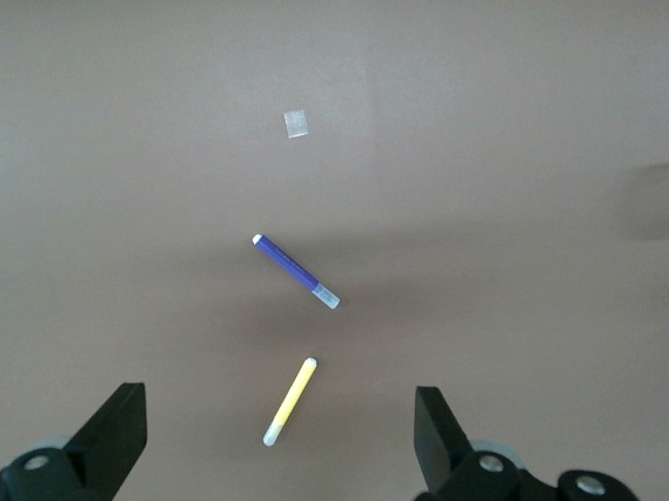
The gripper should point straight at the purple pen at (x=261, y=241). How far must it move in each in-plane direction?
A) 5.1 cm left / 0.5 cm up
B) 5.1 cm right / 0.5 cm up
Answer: A)
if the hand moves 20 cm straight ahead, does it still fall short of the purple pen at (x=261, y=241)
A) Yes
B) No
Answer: A)
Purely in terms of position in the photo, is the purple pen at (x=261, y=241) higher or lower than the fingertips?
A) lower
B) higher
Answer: B)
